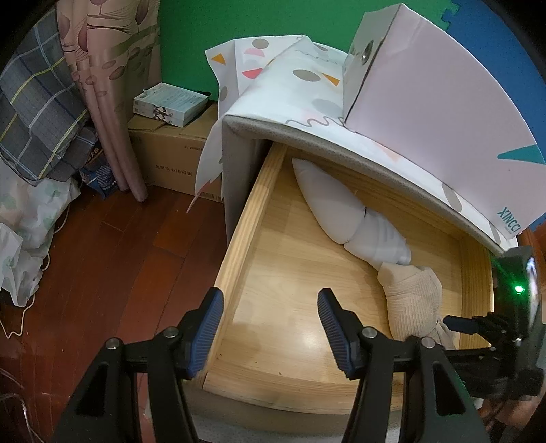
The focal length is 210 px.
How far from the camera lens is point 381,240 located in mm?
210

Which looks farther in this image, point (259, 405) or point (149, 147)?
point (149, 147)

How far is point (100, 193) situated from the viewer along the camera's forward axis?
561mm

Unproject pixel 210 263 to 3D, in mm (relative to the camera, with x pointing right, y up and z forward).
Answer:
(-159, -76, 539)

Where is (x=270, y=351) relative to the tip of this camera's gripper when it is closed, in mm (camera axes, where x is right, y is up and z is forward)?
(1, -85, 61)

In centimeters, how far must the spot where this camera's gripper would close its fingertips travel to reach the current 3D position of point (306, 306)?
10.6

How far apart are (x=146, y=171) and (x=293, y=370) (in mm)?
634

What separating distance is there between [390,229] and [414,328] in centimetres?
12.0

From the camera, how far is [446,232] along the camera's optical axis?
0.993ft

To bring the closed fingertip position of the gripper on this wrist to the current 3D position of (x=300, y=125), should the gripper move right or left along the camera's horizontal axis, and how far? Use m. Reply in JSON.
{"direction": "right", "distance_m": 0.022}

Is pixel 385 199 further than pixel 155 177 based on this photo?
No

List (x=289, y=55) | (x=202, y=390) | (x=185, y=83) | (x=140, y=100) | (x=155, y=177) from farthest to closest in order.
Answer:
1. (x=155, y=177)
2. (x=185, y=83)
3. (x=140, y=100)
4. (x=289, y=55)
5. (x=202, y=390)

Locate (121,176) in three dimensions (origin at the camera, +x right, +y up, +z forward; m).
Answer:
(-0.440, 0.173, 0.493)

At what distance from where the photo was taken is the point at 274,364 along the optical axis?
186 millimetres

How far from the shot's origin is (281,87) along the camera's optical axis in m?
0.155

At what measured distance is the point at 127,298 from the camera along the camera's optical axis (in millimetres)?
457

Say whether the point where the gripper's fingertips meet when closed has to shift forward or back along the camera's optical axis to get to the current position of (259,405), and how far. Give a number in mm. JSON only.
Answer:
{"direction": "back", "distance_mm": 22}

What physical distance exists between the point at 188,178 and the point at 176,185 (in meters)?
0.073

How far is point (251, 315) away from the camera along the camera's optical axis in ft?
0.669

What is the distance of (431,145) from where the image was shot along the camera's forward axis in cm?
12.0

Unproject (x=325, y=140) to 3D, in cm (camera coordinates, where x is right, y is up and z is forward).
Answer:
(3.8, 6.5, 12.9)

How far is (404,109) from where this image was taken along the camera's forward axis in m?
0.107

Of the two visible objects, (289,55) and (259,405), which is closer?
(259,405)

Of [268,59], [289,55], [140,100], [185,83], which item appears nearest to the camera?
[289,55]

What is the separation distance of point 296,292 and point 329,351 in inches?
3.14

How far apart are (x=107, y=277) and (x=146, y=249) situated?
0.155 meters

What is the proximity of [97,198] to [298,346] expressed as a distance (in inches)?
30.71
